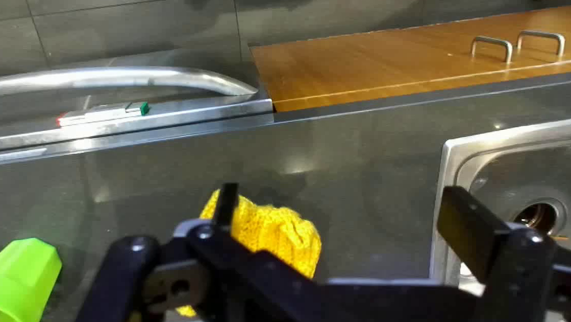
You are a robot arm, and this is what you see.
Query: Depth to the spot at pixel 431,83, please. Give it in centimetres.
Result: 50.9
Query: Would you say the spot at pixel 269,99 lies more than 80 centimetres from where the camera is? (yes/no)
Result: No.
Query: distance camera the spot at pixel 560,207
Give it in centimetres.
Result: 64.4
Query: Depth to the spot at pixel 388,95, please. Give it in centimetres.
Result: 48.4
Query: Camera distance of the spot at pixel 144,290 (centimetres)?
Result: 9.3
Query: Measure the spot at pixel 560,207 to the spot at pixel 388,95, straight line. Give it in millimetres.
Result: 400
